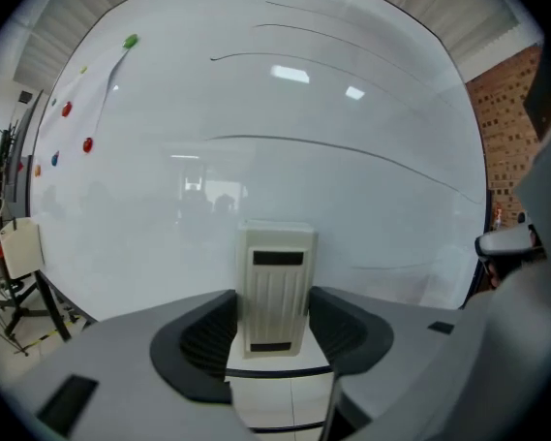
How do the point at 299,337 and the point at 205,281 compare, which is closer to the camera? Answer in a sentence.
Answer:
Measured from the camera, the closer of the point at 299,337 and the point at 205,281 is the point at 299,337.
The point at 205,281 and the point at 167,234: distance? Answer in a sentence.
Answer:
The point at 205,281 and the point at 167,234 sit about 2.5 inches from each other.
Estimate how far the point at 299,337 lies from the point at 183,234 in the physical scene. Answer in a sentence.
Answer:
The 3D distance between the point at 183,234 and the point at 299,337 comes to 5.6 inches.
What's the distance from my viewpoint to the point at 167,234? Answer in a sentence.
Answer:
Measured from the camera, the point at 167,234 is 5.2 inches away.
